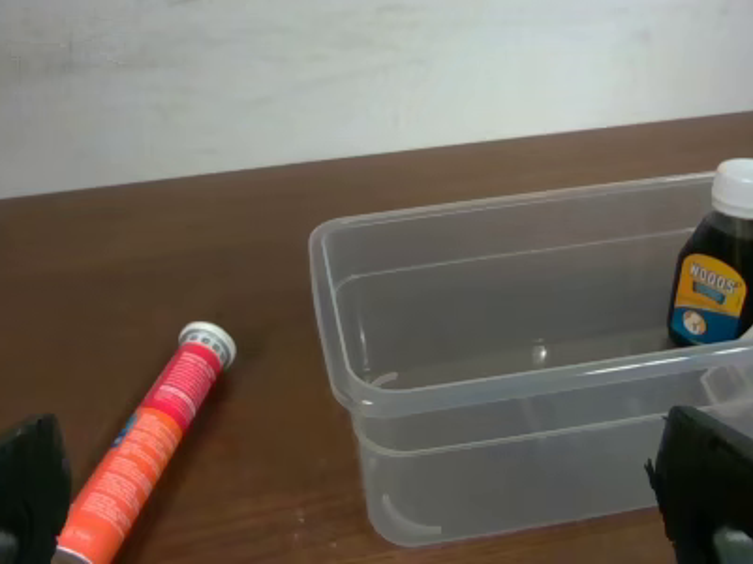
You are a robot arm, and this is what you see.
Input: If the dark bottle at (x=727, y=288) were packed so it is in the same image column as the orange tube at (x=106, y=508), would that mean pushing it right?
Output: No.
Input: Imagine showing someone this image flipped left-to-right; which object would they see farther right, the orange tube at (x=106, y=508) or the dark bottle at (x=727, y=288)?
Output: The orange tube.
